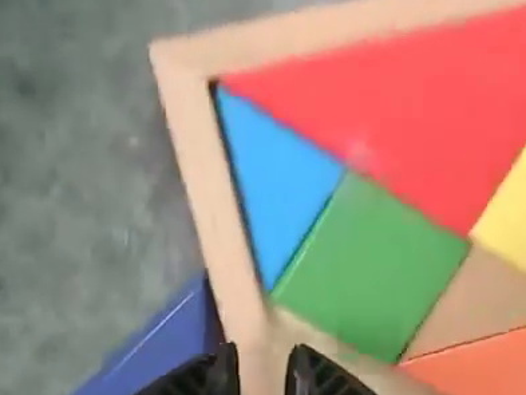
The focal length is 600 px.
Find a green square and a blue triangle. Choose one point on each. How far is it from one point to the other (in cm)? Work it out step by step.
Green square: at (372, 267), depth ~ 14.4 cm
Blue triangle: at (287, 177), depth ~ 13.7 cm
Gap across the image ~ 2.9 cm
Depth gap = 14.4 - 13.7 = 0.7 cm
Total distance = sqrt(gap across the image**2 + depth gap**2) = sqrt(2.9**2 + 0.7**2) = 3.0 cm
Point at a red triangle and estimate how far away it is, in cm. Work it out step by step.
Pixel: (431, 110)
Edge pixels: (419, 31), (465, 233)
Apparent size = sqrt((465 - 419)**2 + (233 - 31)**2) = 207 px
True size ~ 4.7 cm
Depth = focal length * true size / apparent size = 600 * 4.7 / 207 = 13.6 cm
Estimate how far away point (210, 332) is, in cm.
14.7
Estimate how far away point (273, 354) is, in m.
0.149
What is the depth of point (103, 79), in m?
0.136
